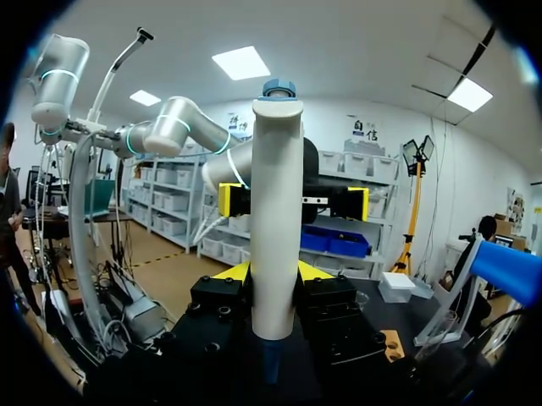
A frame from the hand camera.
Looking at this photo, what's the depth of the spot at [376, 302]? About 0.434 m.
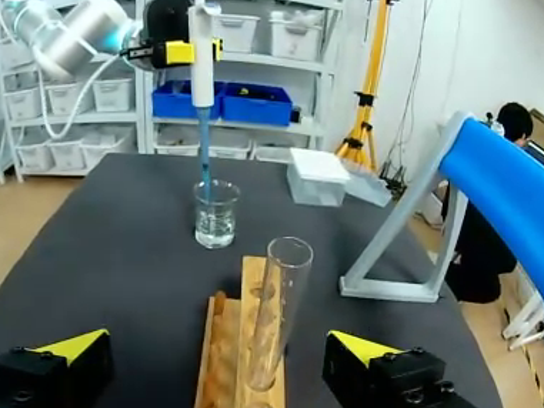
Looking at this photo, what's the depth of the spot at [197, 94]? About 0.325 m.
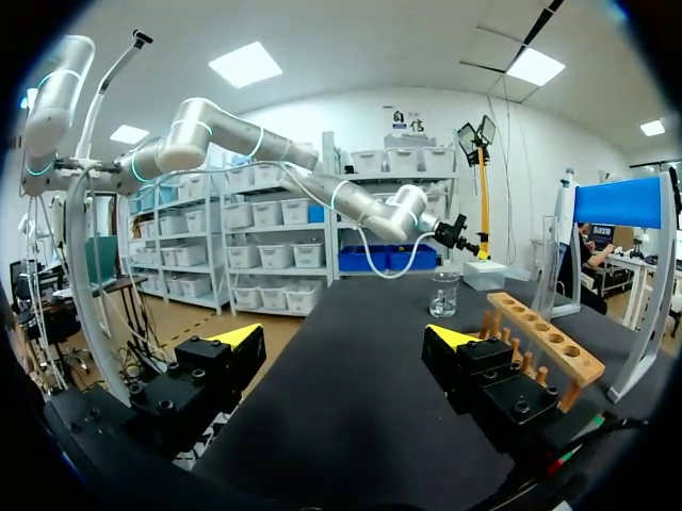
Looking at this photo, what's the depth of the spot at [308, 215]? About 2.053 m.
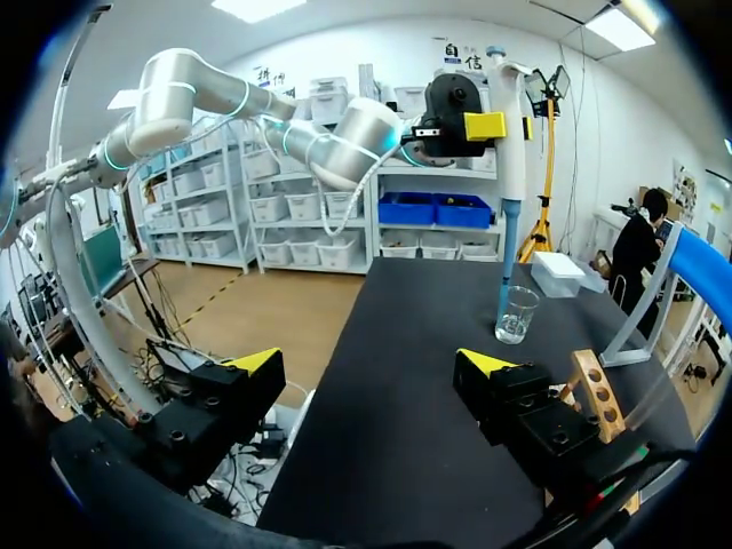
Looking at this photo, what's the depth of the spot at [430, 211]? About 1.673 m.
